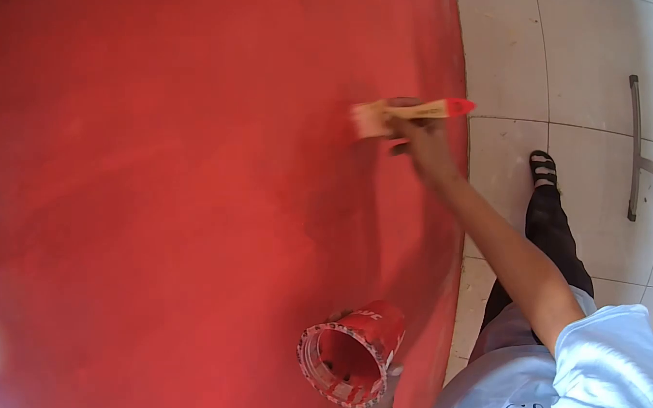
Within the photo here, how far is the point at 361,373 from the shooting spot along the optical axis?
0.275 meters

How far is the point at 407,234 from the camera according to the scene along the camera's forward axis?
1.973ft

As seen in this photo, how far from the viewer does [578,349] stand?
0.166 meters

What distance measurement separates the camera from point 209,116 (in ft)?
0.806

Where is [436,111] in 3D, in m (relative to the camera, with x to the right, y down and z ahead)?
(0.134, -0.118, 0.342)

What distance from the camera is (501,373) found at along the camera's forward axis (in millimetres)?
259

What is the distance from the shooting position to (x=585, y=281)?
39.2cm

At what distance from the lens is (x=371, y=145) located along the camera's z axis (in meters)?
0.445

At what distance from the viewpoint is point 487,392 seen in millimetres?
243

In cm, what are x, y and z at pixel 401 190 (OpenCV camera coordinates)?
(14.2, -2.6, 55.6)

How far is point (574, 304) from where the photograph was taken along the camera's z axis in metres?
0.238
